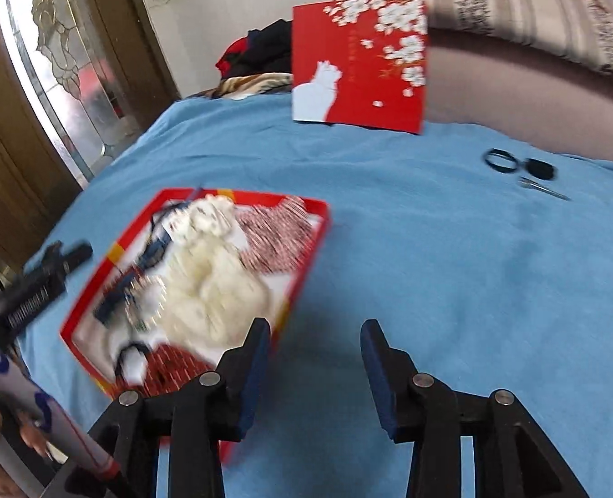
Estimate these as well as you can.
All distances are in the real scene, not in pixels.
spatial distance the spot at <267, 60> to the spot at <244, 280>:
25 inches.
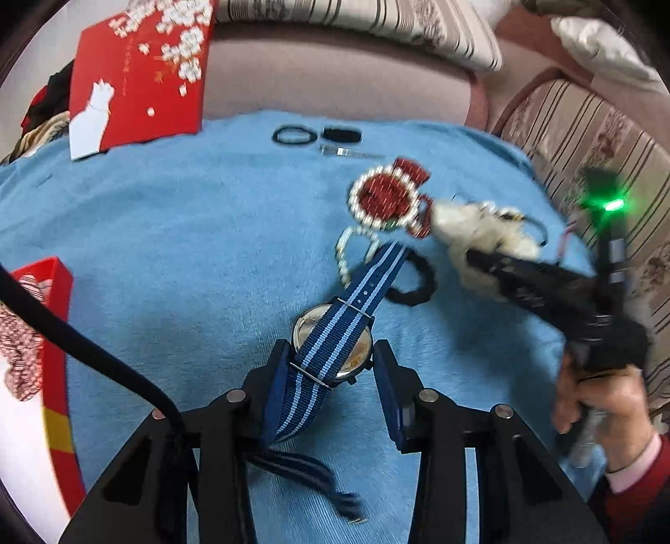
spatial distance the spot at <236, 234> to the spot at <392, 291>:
5 inches.
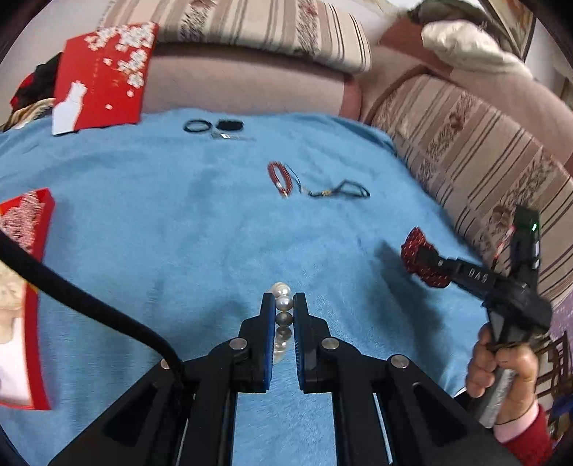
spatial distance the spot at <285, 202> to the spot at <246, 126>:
9 inches.
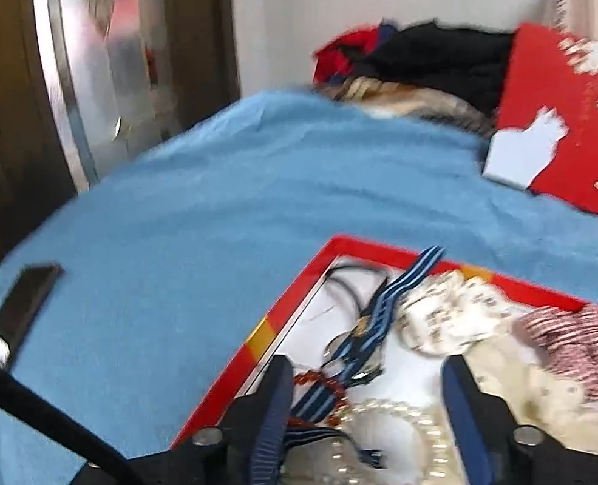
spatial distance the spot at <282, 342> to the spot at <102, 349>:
6 inches.
